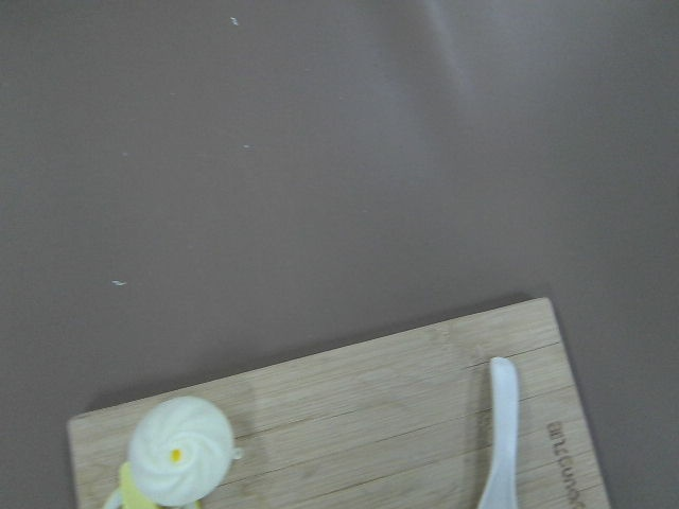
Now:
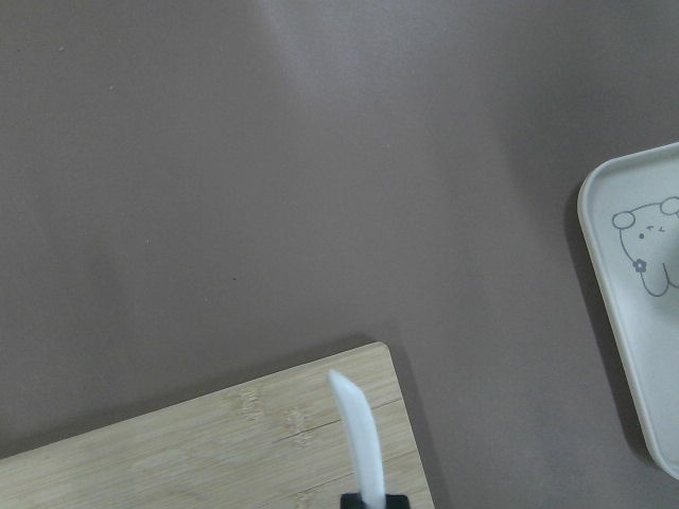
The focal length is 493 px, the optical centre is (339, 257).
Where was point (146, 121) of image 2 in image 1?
[359, 122]
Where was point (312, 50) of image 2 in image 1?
[480, 72]
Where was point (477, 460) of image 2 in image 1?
[620, 404]
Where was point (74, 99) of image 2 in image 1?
[308, 104]
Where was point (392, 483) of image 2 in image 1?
[555, 410]
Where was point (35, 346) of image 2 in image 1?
[278, 285]
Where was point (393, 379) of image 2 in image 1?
[554, 325]
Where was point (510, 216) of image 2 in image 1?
[639, 206]
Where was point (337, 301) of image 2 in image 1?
[503, 265]
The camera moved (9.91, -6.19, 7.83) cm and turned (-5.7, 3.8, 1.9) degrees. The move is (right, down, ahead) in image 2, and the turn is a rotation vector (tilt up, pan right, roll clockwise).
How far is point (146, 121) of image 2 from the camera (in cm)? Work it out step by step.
In image 1: (359, 122)
Lens distortion: small
With the camera's turn undone = (359, 122) rotated by (5.7, -3.8, -1.9) degrees = (321, 68)
Shift in x = 321 - 146 = 175 px
Pixels from centre = 321 - 339 = -18 px
Depth = (focal length * move right - pixels from centre * move ahead) / shift = (493 * 9.91 - (-18) * 7.83) / 175 = (4885.63 - (-140.94)) / 175 = 5026.57 / 175 = 28.7 cm
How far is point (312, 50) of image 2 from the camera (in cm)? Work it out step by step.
In image 1: (480, 72)
Lens distortion: small
With the camera's turn undone = (480, 72) rotated by (5.7, -3.8, -1.9) degrees = (443, 13)
Shift in x = 443 - 312 = 131 px
Pixels from centre = 443 - 339 = 104 px
Depth = (focal length * move right - pixels from centre * move ahead) / shift = (493 * 9.91 - 104 * 7.83) / 131 = (4885.63 - 814.32) / 131 = 4071.31 / 131 = 31.1 cm
